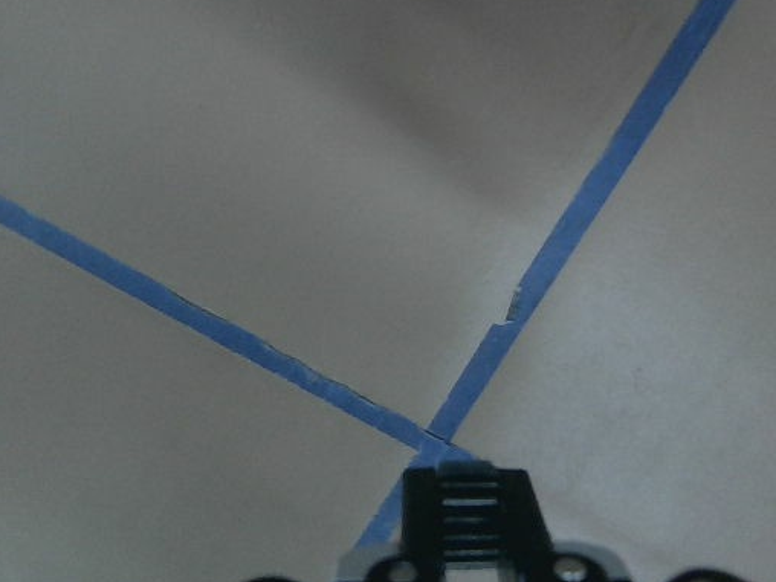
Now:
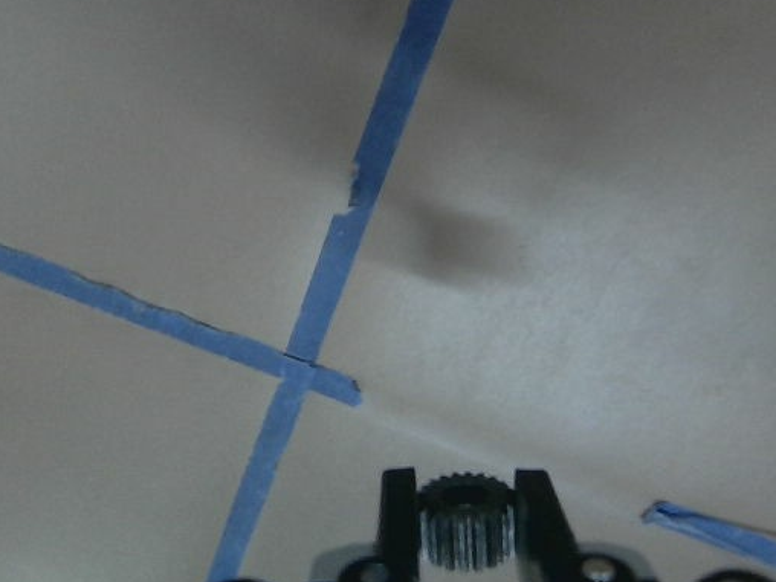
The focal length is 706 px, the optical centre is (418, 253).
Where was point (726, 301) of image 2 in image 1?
out of view
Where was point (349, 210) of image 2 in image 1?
[505, 322]
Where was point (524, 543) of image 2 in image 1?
on the gripper
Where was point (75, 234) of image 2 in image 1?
[274, 312]
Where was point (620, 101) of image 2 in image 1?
[735, 270]
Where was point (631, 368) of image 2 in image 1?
[709, 477]
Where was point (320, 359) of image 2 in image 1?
[454, 439]
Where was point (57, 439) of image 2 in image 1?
[208, 479]
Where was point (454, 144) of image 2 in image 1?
[600, 284]
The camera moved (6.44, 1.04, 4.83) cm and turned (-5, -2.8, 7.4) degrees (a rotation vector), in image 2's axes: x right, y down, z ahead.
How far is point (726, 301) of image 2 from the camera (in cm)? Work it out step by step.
Match in image 1: out of view, so can't triangulate
Depth ≈ 20.1 cm
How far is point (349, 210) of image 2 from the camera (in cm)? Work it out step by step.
Match in image 1: (505, 322)
Lens distortion: small
Corrected for the turn = (505, 322) rotated by (5, 2.8, -7.4) degrees = (544, 247)
Shift in x = 544 − 349 = 195 px
Pixels from centre = 544 − 418 = 126 px
Depth = (focal length × move right − pixels from centre × move ahead) / shift = (706 × 6.44 − 126 × 4.83) / 195 = (4546.64 − 608.58) / 195 = 3938.06 / 195 = 20.2 cm
